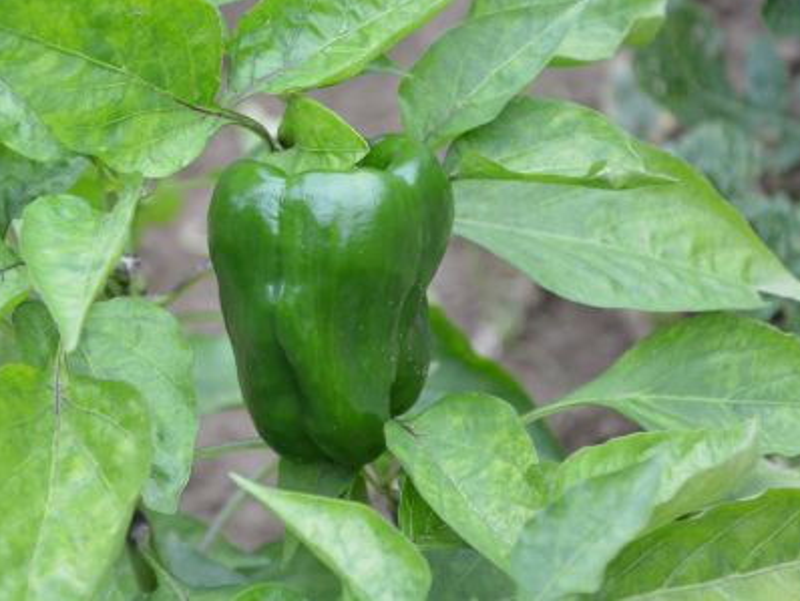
Hey, how wide's the green bell pepper? Measure in centimetres. A rough figure will do. 7
How far into the scene is the green bell pepper, counting from the camera? Measure in centimetres. A rough figure will do. 73
Find the real distance, not the image one, between the green leaf at pixel x=109, y=67 and the small leaf at pixel x=151, y=374. Measure in centimetres. A rough figure will do. 10
Which object is physically larger, the small leaf at pixel x=151, y=374 or the green bell pepper? green bell pepper
How far back from the lens is the green leaf at pixel x=109, y=67? Measure in centimetres. A rough figure will do. 69
Along the viewing direction, how far away is the small leaf at pixel x=151, y=374? Measure in centimetres. A rough figure will do. 72
